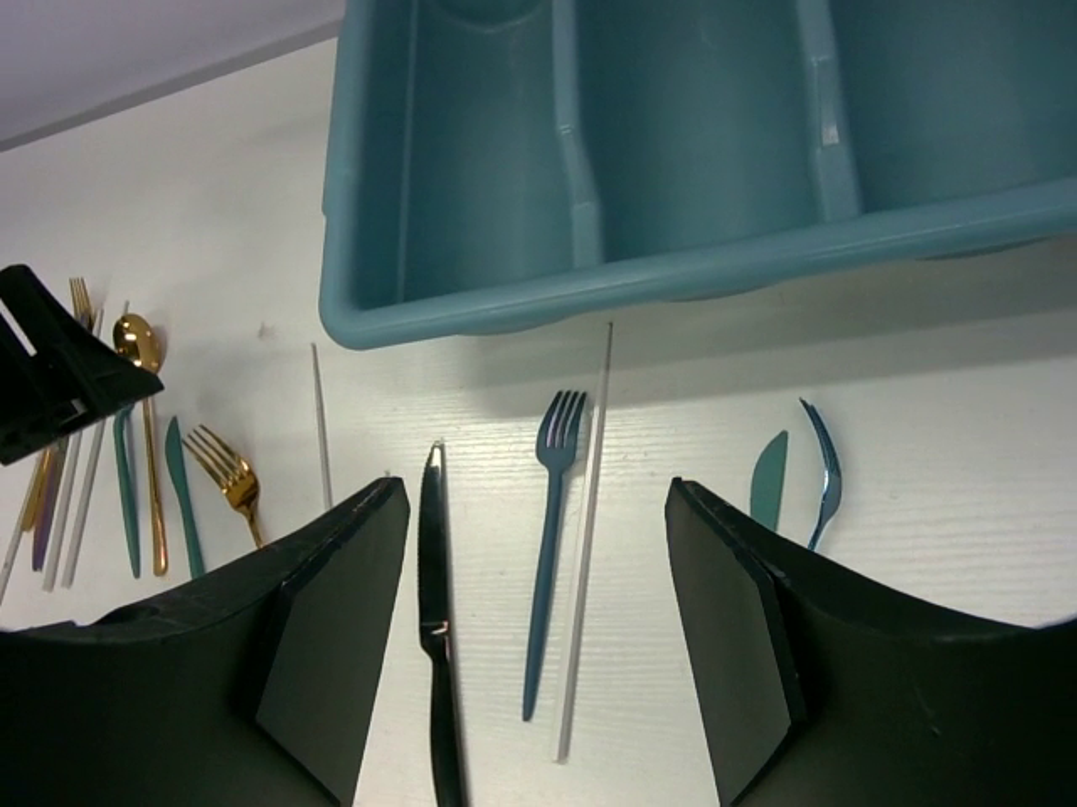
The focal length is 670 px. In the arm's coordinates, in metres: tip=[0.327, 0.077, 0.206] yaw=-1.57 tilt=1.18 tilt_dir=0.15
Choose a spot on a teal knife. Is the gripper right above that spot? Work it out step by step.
Teal knife: pixel (768, 479)
Where the gripper would land: (687, 553)
Gap right in the picture ≈ 0.042 m
Gap up in the picture ≈ 0.034 m
Picture right, in the arm's axes = (cos(yaw), sin(yaw)) = (cos(-1.57), sin(-1.57)) = (0.001, -1.000)
Picture up, in the arm's axes = (-sin(yaw), cos(yaw)) = (1.000, 0.001)
Move = gap right * picture right + gap up * picture up = 0.042 * (0.001, -1.000) + 0.034 * (1.000, 0.001) = (0.034, -0.042) m
Goal = tip + move = (0.327, 0.077) + (0.034, -0.042) = (0.361, 0.035) m
Distance to move = sqrt(0.034^2 + (-0.042)^2) = 0.054 m
Lined up (within 0.02 m)? 0.054 >= 0.02, so no
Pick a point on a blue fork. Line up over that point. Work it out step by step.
Blue fork: pixel (556, 444)
Where the gripper would land: (687, 553)
Gap right in the picture ≈ -0.066 m
Gap up in the picture ≈ 0.060 m
Picture right, in the arm's axes = (cos(yaw), sin(yaw)) = (cos(-1.57), sin(-1.57)) = (0.001, -1.000)
Picture up, in the arm's axes = (-sin(yaw), cos(yaw)) = (1.000, 0.001)
Move = gap right * picture right + gap up * picture up = -0.066 * (0.001, -1.000) + 0.060 * (1.000, 0.001) = (0.060, 0.066) m
Goal = tip + move = (0.327, 0.077) + (0.060, 0.066) = (0.387, 0.143) m
Distance to move = sqrt(0.060^2 + 0.066^2) = 0.089 m
Lined up to begin with (within 0.02 m)? 0.089 >= 0.02, so no
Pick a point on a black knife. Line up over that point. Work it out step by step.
Black knife: pixel (435, 589)
Where the gripper would land: (687, 553)
Gap right in the picture ≈ -0.142 m
Gap up in the picture ≈ -0.015 m
Picture right, in the arm's axes = (cos(yaw), sin(yaw)) = (cos(-1.57), sin(-1.57)) = (0.001, -1.000)
Picture up, in the arm's axes = (-sin(yaw), cos(yaw)) = (1.000, 0.001)
Move = gap right * picture right + gap up * picture up = -0.142 * (0.001, -1.000) + (-0.015) * (1.000, 0.001) = (-0.015, 0.142) m
Goal = tip + move = (0.327, 0.077) + (-0.015, 0.142) = (0.312, 0.219) m
Distance to move = sqrt((-0.015)^2 + 0.142^2) = 0.143 m
Lined up to begin with (within 0.02 m)? 0.143 >= 0.02, so no
